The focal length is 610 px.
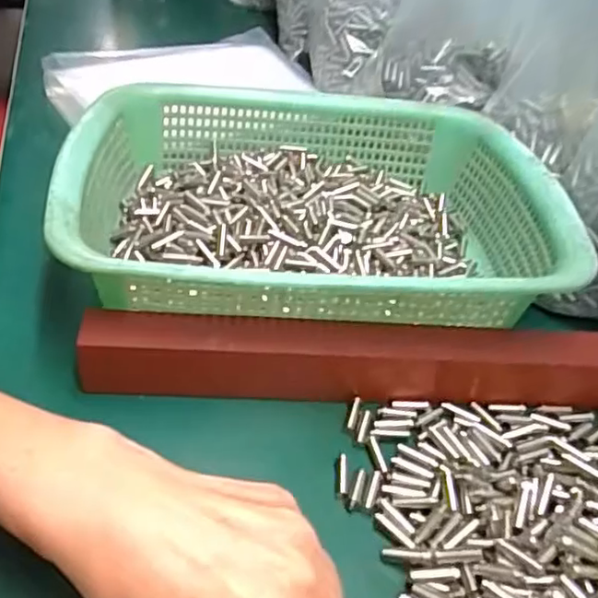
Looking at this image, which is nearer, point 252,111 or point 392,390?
point 392,390

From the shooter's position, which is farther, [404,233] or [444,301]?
[404,233]

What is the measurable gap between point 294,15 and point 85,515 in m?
0.66

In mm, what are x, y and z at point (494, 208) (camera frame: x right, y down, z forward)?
(139, -65, 439)

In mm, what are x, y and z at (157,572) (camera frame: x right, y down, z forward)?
(-46, 88, 197)

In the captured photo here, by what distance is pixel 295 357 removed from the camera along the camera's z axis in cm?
31.3

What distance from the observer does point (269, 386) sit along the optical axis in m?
0.33

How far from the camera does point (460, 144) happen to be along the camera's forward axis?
46.9 cm

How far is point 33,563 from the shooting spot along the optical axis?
25.1 cm

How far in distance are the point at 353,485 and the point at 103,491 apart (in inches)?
5.05

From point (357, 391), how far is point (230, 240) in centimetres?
11.5

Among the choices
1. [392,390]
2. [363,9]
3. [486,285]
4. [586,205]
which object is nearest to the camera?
[486,285]

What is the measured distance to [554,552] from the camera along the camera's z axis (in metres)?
0.27

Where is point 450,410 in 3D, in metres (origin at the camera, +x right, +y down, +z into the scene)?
(0.083, 0.061, 0.340)

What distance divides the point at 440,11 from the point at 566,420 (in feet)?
1.33

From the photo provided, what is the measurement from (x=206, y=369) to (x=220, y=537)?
0.12 m

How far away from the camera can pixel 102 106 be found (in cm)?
39.4

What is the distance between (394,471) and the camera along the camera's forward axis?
0.30m

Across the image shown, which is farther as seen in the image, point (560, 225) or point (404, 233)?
point (404, 233)

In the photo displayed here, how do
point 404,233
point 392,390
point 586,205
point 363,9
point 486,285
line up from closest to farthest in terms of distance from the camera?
point 486,285, point 392,390, point 586,205, point 404,233, point 363,9

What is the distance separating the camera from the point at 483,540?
273 millimetres

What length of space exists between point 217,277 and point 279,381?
7.5 centimetres

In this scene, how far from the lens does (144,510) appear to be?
0.21 metres
